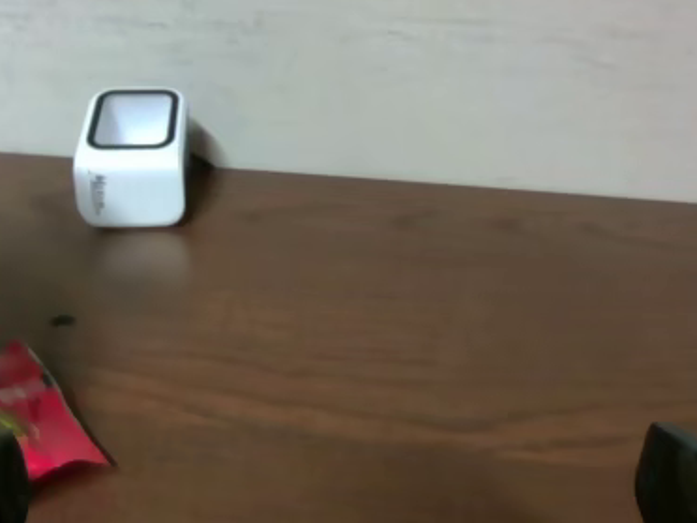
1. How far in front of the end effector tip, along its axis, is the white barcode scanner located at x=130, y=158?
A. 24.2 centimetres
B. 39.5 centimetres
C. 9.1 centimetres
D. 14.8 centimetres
B
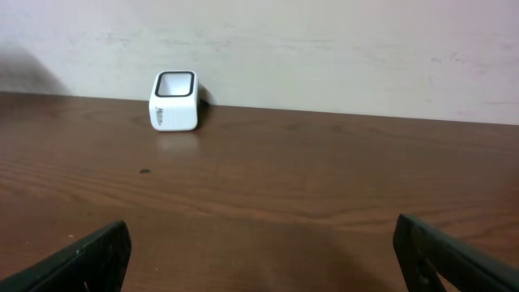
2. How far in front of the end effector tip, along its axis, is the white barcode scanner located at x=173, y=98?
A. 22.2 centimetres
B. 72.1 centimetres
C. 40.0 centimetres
C
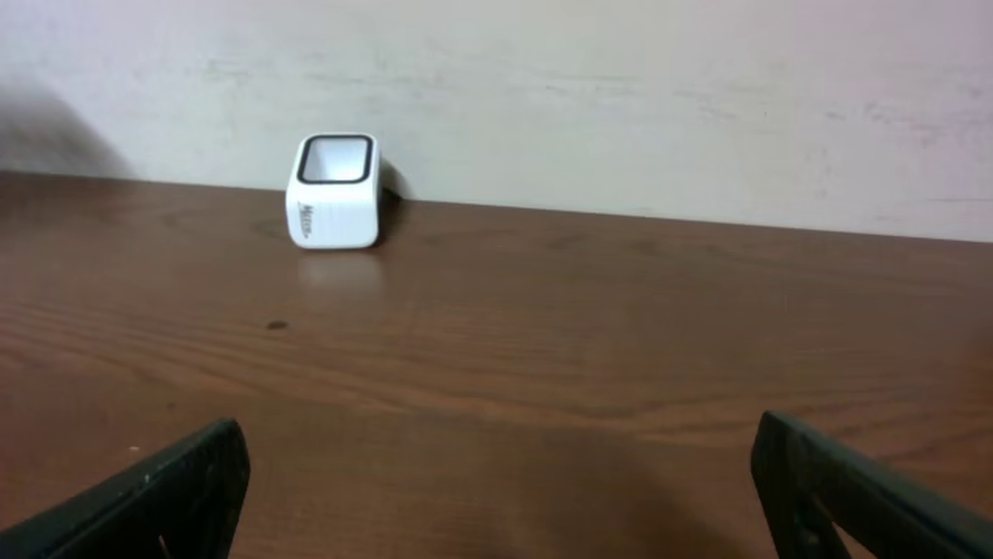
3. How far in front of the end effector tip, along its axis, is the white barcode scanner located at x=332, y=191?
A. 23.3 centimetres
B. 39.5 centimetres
B
